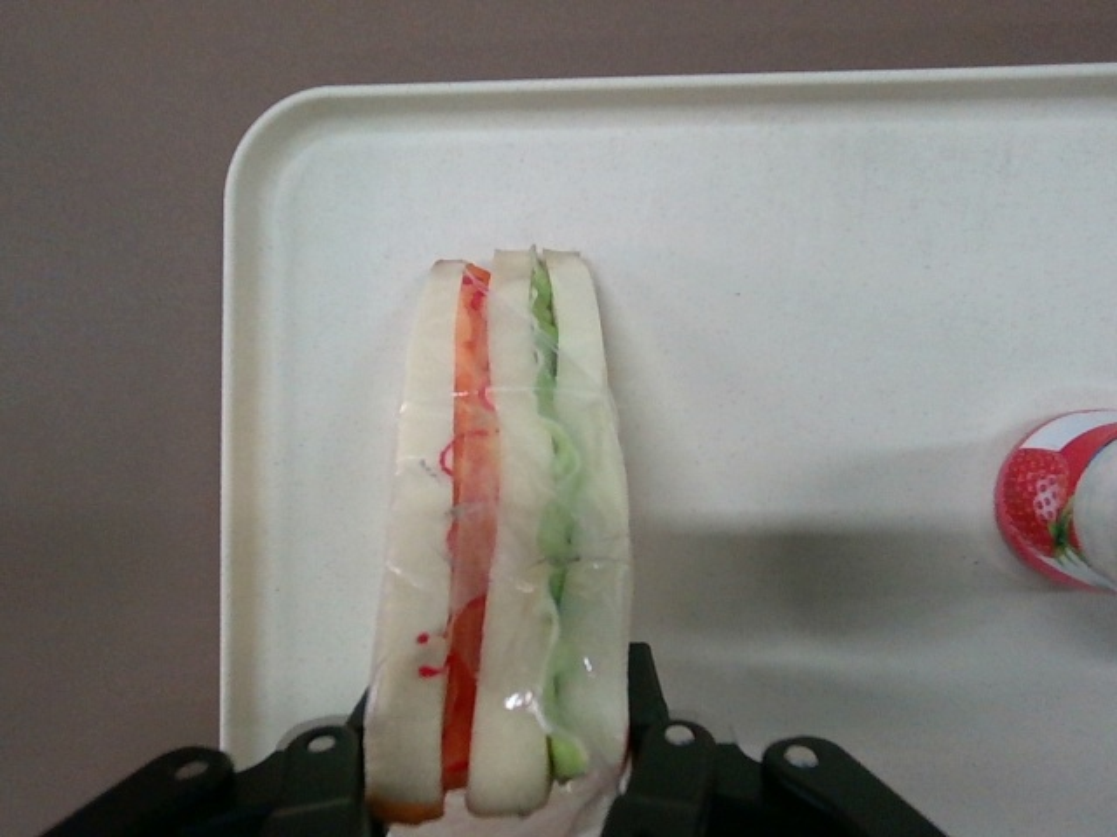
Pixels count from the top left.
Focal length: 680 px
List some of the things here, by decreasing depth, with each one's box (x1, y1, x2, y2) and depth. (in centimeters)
1. white plastic tray: [222, 66, 1117, 837], 19.8 cm
2. red strawberry container: [995, 410, 1117, 593], 16.7 cm

